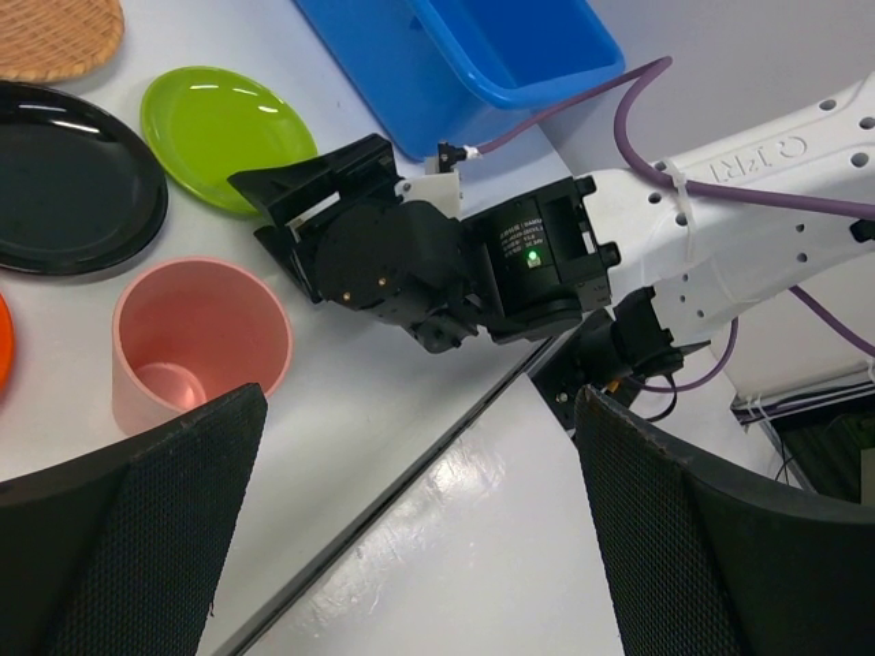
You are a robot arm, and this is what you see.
Prompt: Measuring x from the photo's centre, increasing to the right, is the black plate at (84, 185)'s horizontal error positive or negative?
Response: Negative.

Prompt: Seen through the front of a slide of this image, which side holds the black plate at (84, 185), right or left?
Response: Left.

